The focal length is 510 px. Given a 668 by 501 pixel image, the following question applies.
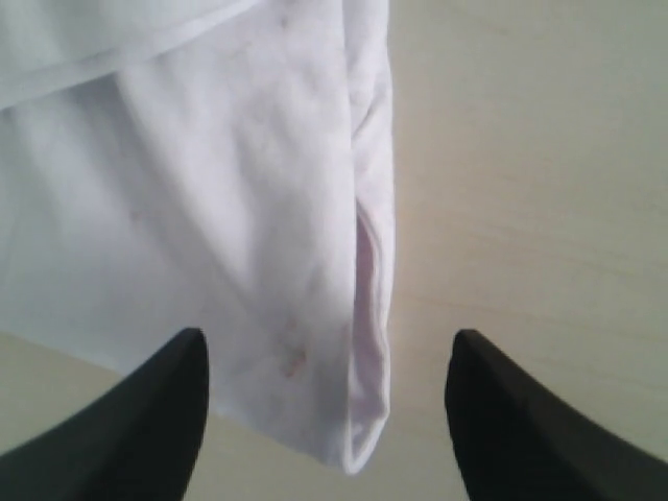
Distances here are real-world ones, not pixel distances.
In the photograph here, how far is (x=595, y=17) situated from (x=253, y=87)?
8.8 cm

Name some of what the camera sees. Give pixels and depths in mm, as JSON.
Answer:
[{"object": "table", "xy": [522, 209], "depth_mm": 133}, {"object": "white T-shirt", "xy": [231, 209], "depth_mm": 150}]

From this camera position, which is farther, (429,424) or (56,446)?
(429,424)

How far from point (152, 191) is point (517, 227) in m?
0.105

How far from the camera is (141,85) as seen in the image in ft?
0.491

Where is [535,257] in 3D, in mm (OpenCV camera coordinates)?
(52, 7, 133)

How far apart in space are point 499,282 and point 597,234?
0.026 metres

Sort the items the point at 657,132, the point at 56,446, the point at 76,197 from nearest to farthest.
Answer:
1. the point at 56,446
2. the point at 657,132
3. the point at 76,197

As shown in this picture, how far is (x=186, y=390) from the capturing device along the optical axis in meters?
0.100

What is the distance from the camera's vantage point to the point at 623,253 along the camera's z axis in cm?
12.8

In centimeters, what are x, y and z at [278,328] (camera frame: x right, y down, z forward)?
(-1.6, 3.0, 15.3)

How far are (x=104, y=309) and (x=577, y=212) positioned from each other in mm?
143

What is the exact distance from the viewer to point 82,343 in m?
0.176

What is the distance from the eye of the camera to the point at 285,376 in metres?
0.156

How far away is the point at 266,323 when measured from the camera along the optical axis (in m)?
0.154

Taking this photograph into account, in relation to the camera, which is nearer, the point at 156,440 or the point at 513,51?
the point at 156,440

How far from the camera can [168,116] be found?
0.486 ft

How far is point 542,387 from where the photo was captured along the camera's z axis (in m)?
0.093
